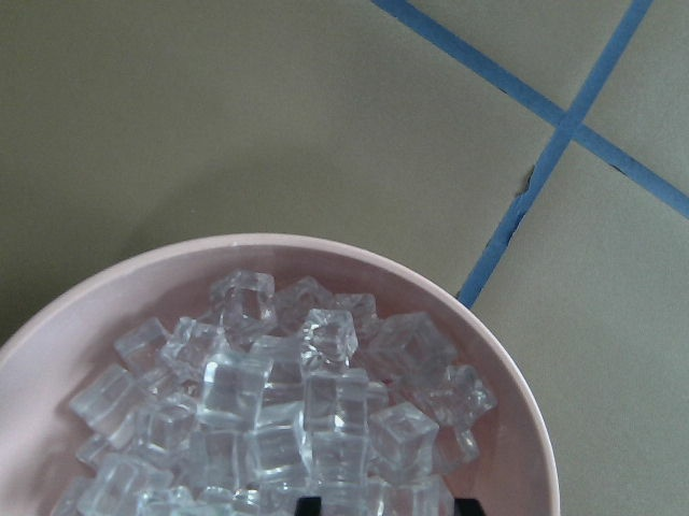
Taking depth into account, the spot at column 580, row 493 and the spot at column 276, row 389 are 20.4 centimetres apart.
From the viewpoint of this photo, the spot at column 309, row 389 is 19.5 centimetres away.
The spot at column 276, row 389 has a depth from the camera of 19.4 centimetres.
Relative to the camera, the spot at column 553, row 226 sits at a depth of 27.1 centimetres.
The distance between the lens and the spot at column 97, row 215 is 24.1 centimetres.
